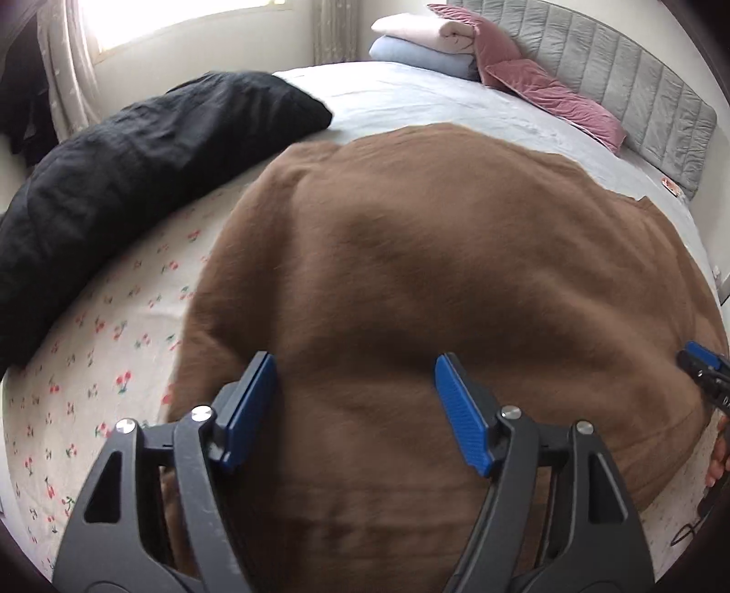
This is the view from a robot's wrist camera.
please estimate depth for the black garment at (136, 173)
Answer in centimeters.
19.5 centimeters
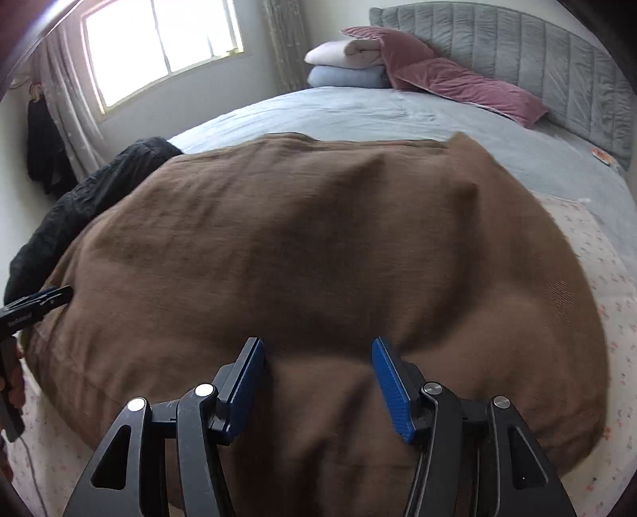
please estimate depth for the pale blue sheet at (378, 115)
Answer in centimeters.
52.8 centimeters
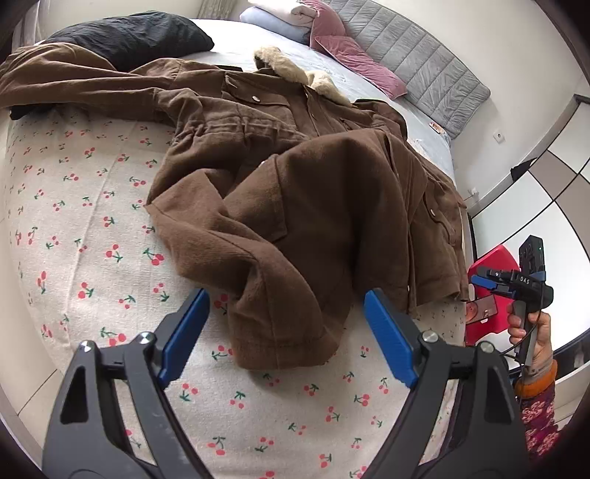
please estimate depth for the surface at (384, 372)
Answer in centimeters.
19.8 centimeters
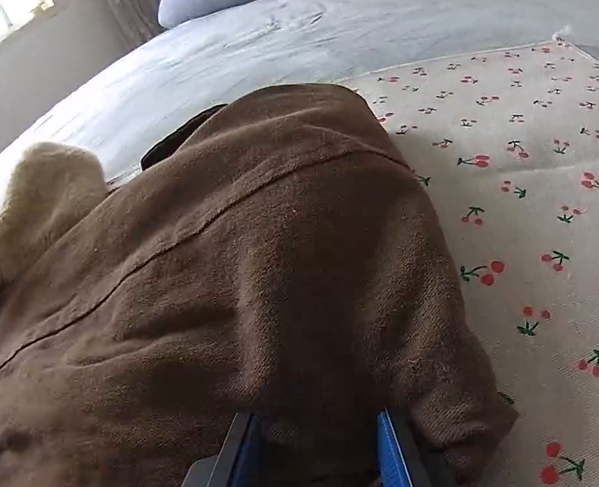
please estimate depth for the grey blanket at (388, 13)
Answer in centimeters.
53.8 centimeters
